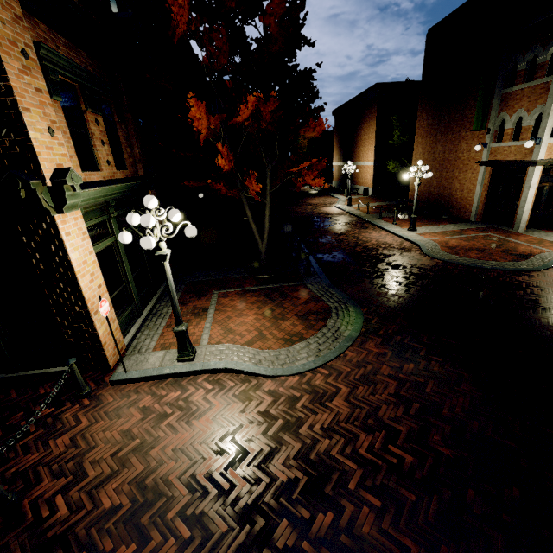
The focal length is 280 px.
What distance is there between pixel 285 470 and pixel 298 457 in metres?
0.28

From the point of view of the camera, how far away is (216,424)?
495 centimetres

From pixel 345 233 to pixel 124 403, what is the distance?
46.6 feet

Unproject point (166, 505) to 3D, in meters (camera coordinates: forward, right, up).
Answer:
(3.81, -1.52, -3.15)

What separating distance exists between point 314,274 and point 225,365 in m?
5.67

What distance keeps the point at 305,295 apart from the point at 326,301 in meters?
0.77

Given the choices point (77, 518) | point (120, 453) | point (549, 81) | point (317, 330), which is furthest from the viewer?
point (549, 81)

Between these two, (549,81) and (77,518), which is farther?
(549,81)

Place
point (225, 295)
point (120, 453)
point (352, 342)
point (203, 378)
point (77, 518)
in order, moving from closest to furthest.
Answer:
point (77, 518)
point (120, 453)
point (203, 378)
point (352, 342)
point (225, 295)

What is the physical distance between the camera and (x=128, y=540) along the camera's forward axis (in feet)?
11.4

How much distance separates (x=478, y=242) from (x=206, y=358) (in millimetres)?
13353

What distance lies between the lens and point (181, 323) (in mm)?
6168

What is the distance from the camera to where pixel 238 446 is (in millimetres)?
4539

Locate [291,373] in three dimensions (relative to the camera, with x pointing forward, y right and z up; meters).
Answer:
(5.93, 0.32, -2.08)

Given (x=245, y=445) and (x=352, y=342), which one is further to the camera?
(x=352, y=342)

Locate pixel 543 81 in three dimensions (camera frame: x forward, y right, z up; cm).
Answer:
(1229, 1185, 866)

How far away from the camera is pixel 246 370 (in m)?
6.02

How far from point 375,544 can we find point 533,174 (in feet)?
54.8

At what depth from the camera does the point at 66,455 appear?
4.59 meters

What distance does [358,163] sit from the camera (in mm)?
33000

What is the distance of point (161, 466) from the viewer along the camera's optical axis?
432cm

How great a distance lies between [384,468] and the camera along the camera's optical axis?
405 cm

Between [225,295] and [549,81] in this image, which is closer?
[225,295]
